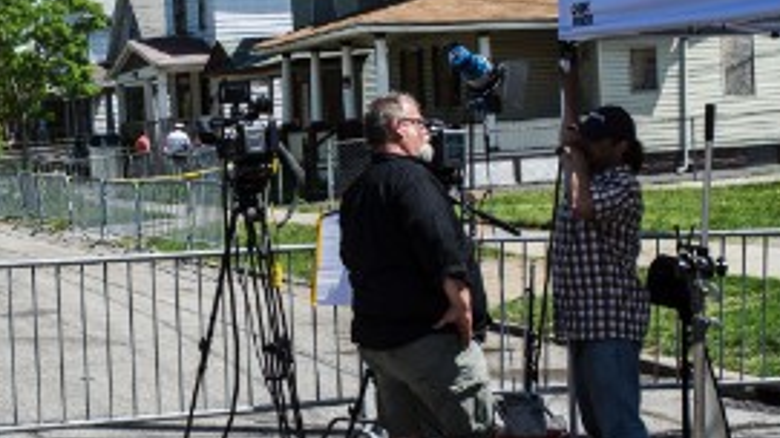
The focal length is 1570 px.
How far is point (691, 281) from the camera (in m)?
5.61
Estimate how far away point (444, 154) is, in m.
7.27
